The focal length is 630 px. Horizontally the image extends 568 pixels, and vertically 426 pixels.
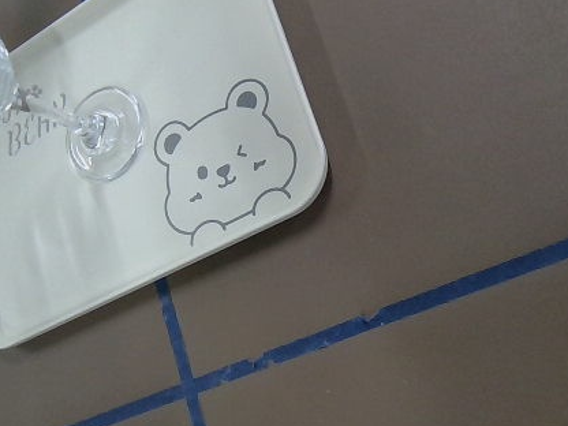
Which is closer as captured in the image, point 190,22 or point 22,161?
point 190,22

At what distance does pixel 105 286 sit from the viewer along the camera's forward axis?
451mm

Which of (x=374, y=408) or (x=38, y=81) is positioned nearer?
(x=374, y=408)

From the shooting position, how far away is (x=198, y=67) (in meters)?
0.447

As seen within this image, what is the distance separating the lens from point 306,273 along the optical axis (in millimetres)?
386

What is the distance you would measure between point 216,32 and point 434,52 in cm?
15.5

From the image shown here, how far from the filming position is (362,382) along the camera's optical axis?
0.359 m

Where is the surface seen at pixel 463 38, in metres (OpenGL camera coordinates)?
(0.104, 0.100, -0.368)

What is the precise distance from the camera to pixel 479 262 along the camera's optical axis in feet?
1.121

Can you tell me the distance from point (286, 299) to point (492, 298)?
0.406 feet

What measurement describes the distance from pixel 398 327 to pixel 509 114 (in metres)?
0.134

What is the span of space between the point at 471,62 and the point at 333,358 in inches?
7.44

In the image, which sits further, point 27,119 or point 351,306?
point 27,119

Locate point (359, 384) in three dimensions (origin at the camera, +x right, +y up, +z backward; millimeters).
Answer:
(44, -99, -359)

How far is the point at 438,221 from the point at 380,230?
3.5cm

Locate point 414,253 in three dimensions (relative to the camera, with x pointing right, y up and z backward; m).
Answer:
(0.075, -0.023, -0.359)

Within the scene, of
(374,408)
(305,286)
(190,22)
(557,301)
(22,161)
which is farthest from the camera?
(22,161)

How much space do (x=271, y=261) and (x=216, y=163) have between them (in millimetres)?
79

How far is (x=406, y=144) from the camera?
0.373 m

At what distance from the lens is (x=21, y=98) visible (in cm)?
40.0

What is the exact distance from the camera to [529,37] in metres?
0.352

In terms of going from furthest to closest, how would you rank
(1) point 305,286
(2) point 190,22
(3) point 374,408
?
1. (2) point 190,22
2. (1) point 305,286
3. (3) point 374,408

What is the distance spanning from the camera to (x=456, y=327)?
1.119ft
